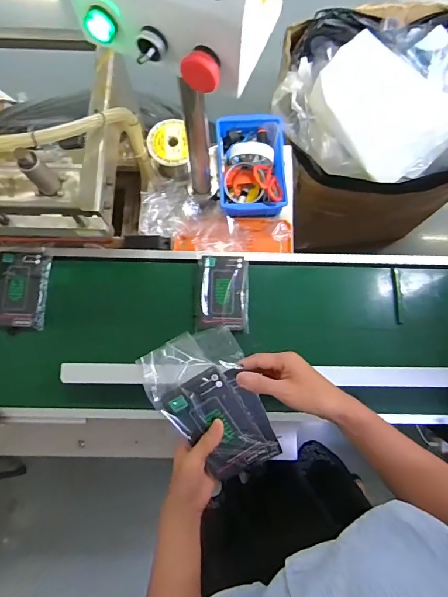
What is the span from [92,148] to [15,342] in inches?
13.97

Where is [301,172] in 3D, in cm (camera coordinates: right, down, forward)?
(21.8, -35.5, 105.8)

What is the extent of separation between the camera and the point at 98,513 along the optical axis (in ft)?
3.664

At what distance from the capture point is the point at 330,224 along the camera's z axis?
5.193ft

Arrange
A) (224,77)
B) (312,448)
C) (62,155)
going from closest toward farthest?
(224,77)
(62,155)
(312,448)

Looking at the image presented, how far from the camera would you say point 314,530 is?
52.4 centimetres

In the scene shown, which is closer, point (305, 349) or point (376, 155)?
point (376, 155)

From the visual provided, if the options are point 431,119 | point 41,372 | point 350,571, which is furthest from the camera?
point 431,119

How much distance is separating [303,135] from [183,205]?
415 mm

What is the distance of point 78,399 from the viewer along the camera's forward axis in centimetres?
62.0

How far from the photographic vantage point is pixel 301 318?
1.217m

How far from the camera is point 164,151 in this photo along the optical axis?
0.720 m

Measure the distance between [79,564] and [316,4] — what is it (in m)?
2.386

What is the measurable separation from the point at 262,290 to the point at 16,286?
2.560ft

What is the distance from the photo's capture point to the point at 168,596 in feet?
1.336

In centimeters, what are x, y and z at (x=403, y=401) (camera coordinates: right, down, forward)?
(33.0, 18.9, 69.1)

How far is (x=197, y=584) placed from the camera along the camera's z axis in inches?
17.03

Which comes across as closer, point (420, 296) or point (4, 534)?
point (420, 296)

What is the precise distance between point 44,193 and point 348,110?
0.757m

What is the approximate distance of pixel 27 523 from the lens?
127.7cm

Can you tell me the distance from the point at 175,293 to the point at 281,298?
63.3cm

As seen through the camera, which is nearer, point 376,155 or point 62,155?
point 62,155

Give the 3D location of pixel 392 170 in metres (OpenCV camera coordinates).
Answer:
(0.419, -0.319, 0.936)
